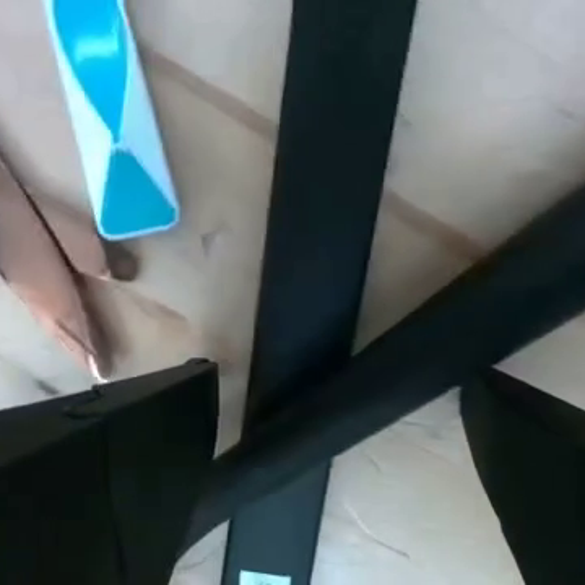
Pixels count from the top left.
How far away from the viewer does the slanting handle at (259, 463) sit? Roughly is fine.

10 cm.

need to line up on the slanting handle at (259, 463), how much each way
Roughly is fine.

Left: 2 cm, down: 1 cm.

